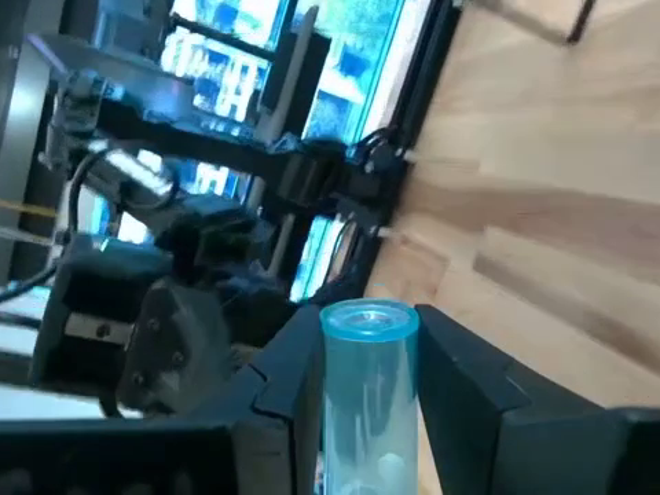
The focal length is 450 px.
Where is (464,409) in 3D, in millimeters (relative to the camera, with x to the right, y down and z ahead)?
(22, 26, 72)

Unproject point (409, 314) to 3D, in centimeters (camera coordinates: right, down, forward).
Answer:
(1.8, 1.5, 10.1)

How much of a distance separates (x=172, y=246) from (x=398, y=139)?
0.46 m

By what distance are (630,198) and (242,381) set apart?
11.46 inches

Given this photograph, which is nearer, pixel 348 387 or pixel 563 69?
pixel 348 387

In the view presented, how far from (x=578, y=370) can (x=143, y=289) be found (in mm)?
259

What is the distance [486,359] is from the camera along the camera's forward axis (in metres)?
0.08

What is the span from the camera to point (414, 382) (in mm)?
95

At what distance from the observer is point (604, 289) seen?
0.901 ft

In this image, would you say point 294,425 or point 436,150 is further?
point 436,150

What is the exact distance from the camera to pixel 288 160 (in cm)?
55.7

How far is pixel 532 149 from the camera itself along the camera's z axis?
37.2cm

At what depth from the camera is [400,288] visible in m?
0.53

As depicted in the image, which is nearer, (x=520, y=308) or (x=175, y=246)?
(x=175, y=246)

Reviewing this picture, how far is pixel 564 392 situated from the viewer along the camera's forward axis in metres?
0.07

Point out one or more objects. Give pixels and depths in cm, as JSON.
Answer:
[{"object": "pale blue bottle", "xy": [367, 392], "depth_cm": 9.2}]

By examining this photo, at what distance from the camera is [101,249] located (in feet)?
0.66
